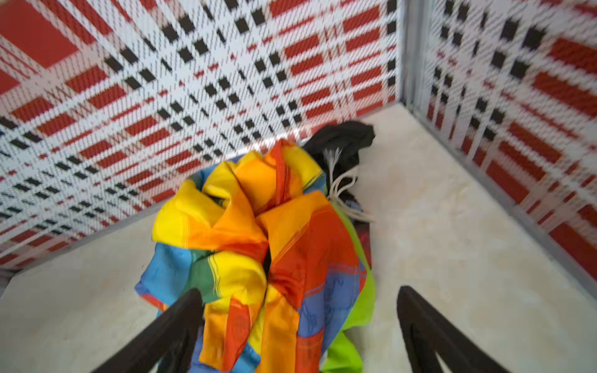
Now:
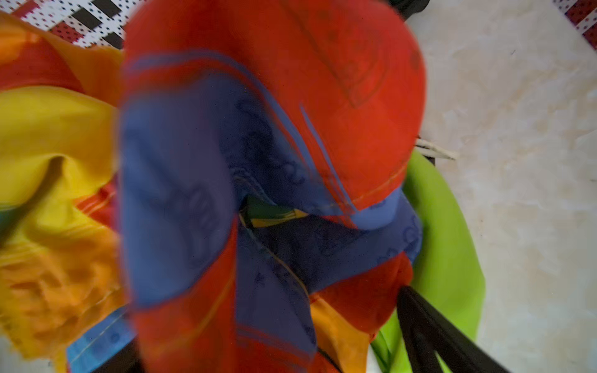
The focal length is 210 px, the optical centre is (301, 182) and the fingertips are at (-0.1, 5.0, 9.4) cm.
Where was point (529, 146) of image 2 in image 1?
[429, 219]
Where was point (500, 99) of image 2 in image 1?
[412, 193]
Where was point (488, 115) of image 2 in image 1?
[405, 201]
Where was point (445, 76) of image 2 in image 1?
[382, 180]
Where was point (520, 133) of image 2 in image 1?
[423, 211]
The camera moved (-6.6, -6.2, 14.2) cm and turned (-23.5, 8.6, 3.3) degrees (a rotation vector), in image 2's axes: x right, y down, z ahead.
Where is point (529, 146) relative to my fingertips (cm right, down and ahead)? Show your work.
Match in image 1: (429, 219)
Lens distortion: small
With the camera's turn undone = (429, 219) rotated by (23.5, -8.6, -3.3) degrees = (390, 126)
Parallax in x = 390 − 529 = -139 px
Pixels from centre = 390 − 301 = 89 px
Depth = (focal length × move right − pixels from centre × move ahead) / parallax = (210 × (-6.6) − 89 × 14.2) / (-139) = (-1386 − 1263.8) / (-139) = -2649.8 / (-139) = 19.1 cm
Right of the camera ≈ 20.8 cm
Down from the camera ≈ -3.0 cm
From the fingertips = (right, down, depth) − fingertips = (20.8, -3.0, 19.1) − (-0.1, 5.0, 9.4) = (20.9, -8.0, 9.7) cm
Between the fingers? no
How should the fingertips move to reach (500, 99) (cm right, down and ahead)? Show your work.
Match in image 1: (412, 193)
Lens distortion: small
With the camera's turn undone = (412, 193) rotated by (23.5, -8.6, -3.3) degrees = (378, 100)
Parallax in x = 378 − 500 = -122 px
Pixels from centre = 378 − 301 = 77 px
Depth = (focal length × move right − pixels from centre × move ahead) / parallax = (210 × (-6.6) − 77 × 14.2) / (-122) = (-1386 − 1093.4) / (-122) = -2479.4 / (-122) = 20.3 cm
Right of the camera ≈ 19.3 cm
Down from the camera ≈ -7.5 cm
From the fingertips = (right, down, depth) − fingertips = (19.3, -7.5, 20.3) − (-0.1, 5.0, 9.4) = (19.4, -12.5, 10.9) cm
Between the fingers? no
